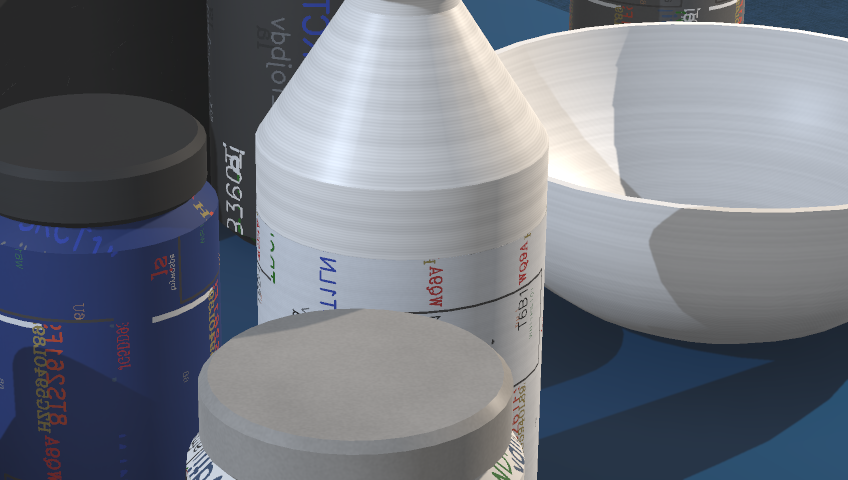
Input: How far away from the viewer does the jar at (104, 287) sit? I need it in cm. Tell me briefly.
Output: The camera is 56.4 centimetres from the jar at (104, 287).
Input: delta depth pixel (40, 279) vs pixel (212, 406)? I need it in cm. Tell me briefly.
Output: Roughly 10.9 centimetres farther from the camera.
Input: what is distance of pixel (33, 215) to the camera
I need it in cm. Tell me briefly.
Output: It's about 56.0 centimetres away.
Input: Camera-wise, pixel (115, 286) or the bowl at (701, 149), which is closer? Tell me briefly.
Output: I'd say pixel (115, 286).
Input: Work out which of pixel (18, 218) and pixel (556, 23) is closer to the camera. Tell me briefly.
Output: It looks like pixel (18, 218) is nearer.
Input: How far off is the bowl at (701, 149) from the jar at (104, 287)? I need it in cm. Tell me briefly.
Output: Somewhere around 28.9 centimetres.
